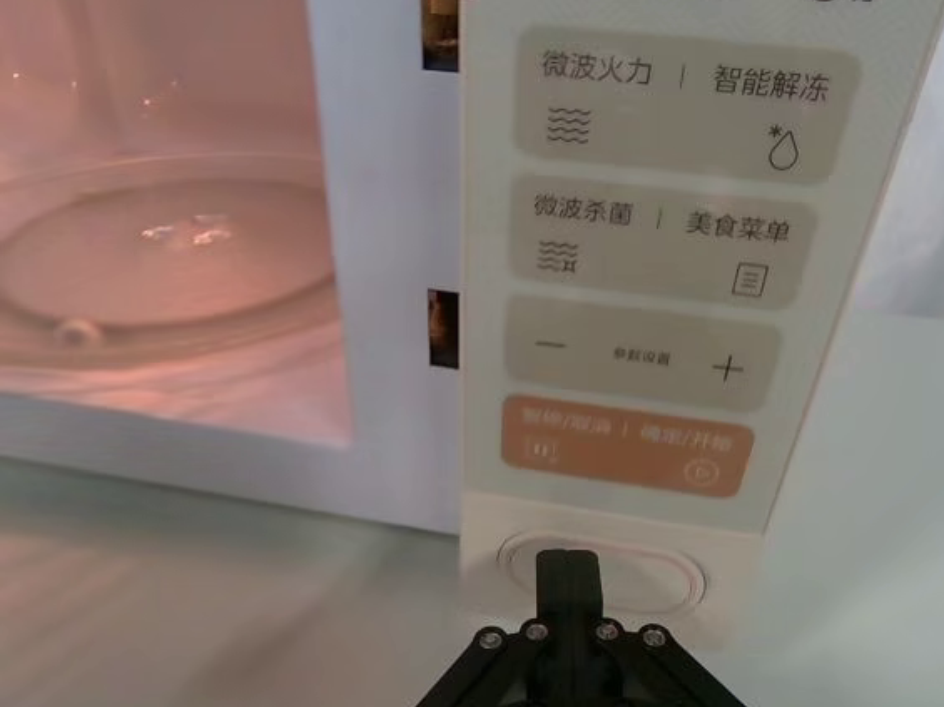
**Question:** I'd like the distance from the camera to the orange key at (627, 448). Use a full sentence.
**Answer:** From the viewpoint of this photo, the orange key at (627, 448) is 15.6 centimeters away.

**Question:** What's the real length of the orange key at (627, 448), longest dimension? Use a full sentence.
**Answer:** The estimate for the length of the orange key at (627, 448) is 5.8 centimeters.

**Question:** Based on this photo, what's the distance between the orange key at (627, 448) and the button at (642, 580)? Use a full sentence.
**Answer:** A string stretched from the orange key at (627, 448) to the button at (642, 580) would measure 4.7 centimeters.

